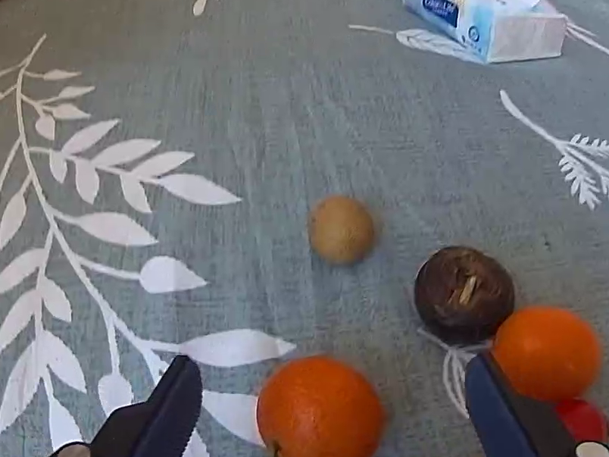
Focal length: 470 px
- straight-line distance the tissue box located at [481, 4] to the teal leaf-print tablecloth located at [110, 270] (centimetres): 29.9
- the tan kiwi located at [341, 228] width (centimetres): 2.8
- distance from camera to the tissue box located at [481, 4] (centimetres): 29.9
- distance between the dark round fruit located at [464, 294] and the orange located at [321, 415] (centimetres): 7.1
